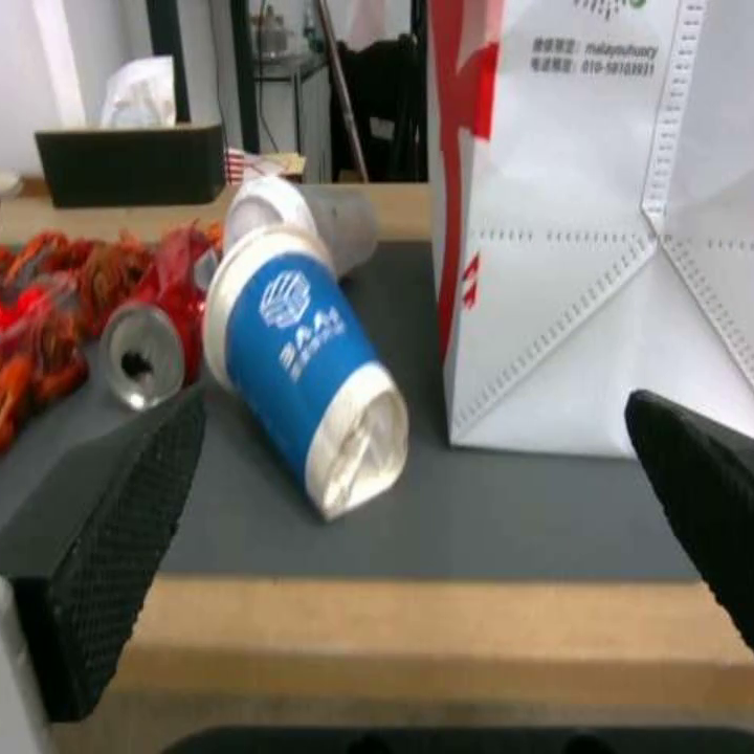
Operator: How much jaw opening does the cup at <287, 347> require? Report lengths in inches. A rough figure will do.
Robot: About 3 in.
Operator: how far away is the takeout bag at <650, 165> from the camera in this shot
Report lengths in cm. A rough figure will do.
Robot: Roughly 23 cm from the viewpoint.
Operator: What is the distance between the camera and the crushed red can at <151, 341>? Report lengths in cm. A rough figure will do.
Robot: It's roughly 33 cm from the lens.
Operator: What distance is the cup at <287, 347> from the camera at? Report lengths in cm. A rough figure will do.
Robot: It's about 26 cm away.
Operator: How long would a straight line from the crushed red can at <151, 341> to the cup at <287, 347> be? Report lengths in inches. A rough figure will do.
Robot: 5 in or so.
